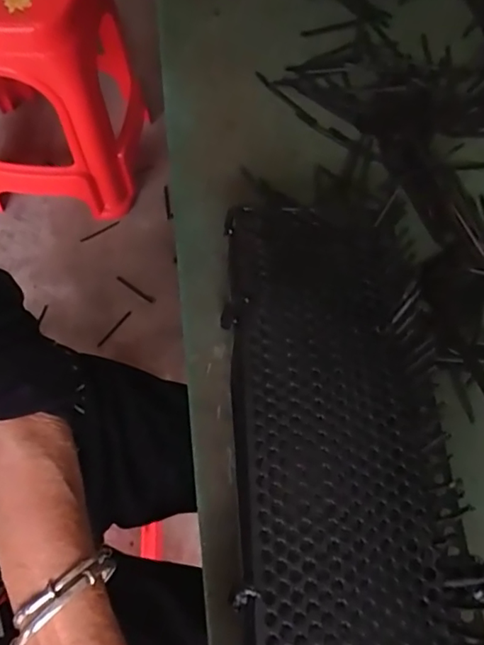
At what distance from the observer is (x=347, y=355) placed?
0.424 m

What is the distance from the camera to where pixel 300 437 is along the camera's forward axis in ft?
1.295

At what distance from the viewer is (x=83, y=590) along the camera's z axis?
11.03 inches

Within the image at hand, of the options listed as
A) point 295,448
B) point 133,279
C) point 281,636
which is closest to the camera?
point 281,636

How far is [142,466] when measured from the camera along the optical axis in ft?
1.772

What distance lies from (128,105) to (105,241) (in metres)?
0.405

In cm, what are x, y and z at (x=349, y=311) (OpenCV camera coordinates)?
(8.7, -0.9, 44.3)

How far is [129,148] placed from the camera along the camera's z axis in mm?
1404

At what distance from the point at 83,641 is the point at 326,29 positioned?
71.1cm

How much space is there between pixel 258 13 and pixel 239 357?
54.0 centimetres

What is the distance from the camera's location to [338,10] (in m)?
0.707

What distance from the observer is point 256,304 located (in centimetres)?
43.4

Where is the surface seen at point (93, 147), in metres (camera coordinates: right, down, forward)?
(-0.319, -0.377, 1.122)

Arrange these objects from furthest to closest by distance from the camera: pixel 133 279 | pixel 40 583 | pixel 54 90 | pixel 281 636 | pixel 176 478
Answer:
pixel 133 279
pixel 54 90
pixel 176 478
pixel 281 636
pixel 40 583

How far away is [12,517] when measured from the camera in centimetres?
29.5

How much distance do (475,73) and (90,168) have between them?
796 mm

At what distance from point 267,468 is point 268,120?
1.406 ft

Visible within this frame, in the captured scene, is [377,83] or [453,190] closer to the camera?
[453,190]

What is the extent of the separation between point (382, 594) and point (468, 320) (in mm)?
289

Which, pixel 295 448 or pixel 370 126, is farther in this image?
pixel 370 126

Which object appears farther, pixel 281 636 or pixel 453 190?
pixel 453 190

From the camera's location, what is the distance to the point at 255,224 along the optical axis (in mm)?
487

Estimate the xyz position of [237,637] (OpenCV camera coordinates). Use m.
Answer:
(-0.004, 0.230, 0.400)
